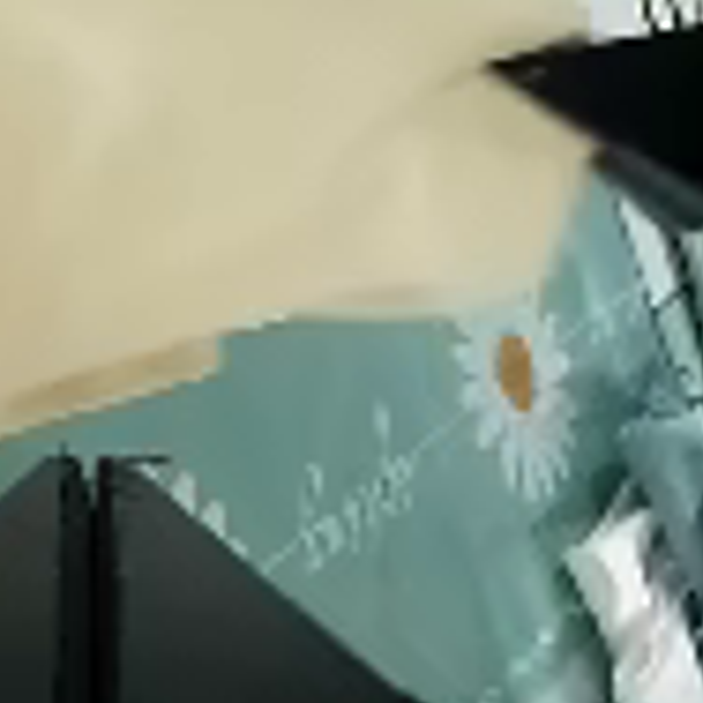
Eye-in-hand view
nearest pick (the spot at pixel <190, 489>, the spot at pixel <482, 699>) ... the spot at pixel <190, 489>
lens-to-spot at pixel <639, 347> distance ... 100.8 centimeters
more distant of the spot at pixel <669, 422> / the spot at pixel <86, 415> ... the spot at pixel <669, 422>
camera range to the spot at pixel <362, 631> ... 73.0 centimeters
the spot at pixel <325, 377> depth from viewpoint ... 74.4 centimeters
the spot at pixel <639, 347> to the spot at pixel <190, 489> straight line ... 41.9 centimeters
